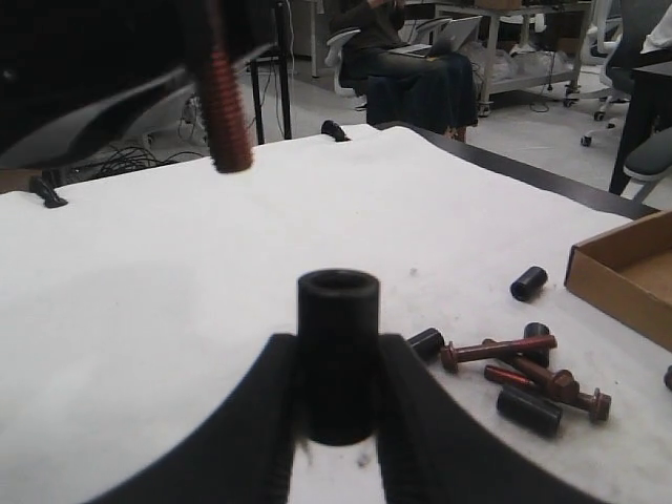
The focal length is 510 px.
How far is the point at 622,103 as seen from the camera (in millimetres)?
3301

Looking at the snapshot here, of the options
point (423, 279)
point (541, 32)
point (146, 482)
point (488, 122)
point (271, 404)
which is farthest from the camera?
point (541, 32)

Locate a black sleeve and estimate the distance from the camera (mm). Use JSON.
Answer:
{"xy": [336, 352], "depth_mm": 104}

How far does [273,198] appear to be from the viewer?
1.958 ft

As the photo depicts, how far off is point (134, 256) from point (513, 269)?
1.142ft

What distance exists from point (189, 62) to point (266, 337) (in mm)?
302

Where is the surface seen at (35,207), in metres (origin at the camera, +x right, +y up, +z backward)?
(-0.333, 0.025, -0.577)

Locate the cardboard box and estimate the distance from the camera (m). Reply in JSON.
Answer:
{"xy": [620, 295], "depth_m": 0.388}

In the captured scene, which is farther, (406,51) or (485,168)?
(406,51)

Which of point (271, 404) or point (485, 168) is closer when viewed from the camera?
point (271, 404)

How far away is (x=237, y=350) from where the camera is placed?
369 mm

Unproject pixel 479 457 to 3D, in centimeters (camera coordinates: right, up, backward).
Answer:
(2.0, -3.1, -7.1)

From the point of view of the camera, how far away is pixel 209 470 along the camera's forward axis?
6.6cm

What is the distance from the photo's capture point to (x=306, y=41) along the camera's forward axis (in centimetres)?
404.0

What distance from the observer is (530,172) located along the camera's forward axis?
66.8 cm

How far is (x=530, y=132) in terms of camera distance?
2.942 meters

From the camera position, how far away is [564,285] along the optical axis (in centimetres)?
43.6

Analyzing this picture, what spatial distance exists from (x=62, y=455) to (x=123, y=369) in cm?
7.0

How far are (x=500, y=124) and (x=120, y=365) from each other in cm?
304.9
